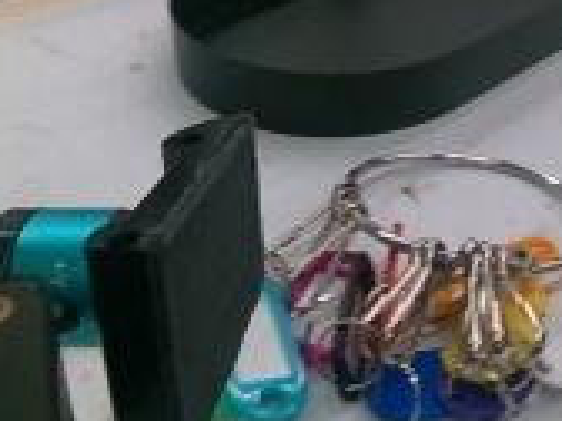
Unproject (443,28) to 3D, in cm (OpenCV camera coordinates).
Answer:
(8.6, -9.7, 37.2)

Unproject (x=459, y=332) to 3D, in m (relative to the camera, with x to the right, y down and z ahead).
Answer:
(0.048, 0.033, 0.192)

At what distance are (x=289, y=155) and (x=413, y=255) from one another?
0.312ft

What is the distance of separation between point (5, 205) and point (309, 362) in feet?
0.442

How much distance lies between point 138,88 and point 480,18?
0.182 meters

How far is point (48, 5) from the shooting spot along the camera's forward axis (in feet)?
1.391

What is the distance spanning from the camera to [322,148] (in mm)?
295

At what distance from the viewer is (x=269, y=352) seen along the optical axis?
0.203m

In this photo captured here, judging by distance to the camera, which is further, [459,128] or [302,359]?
[459,128]

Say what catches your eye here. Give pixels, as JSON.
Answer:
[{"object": "key ring", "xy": [439, 299]}]

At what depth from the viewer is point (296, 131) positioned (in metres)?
0.301

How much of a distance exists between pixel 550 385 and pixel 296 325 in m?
0.073

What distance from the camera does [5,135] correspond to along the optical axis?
1.045 feet

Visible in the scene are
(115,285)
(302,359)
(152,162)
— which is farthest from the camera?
(152,162)

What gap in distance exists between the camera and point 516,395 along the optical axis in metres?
0.188

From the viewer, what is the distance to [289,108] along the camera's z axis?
29.3 cm

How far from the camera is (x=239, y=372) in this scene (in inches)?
7.87

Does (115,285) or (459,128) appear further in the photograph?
(459,128)
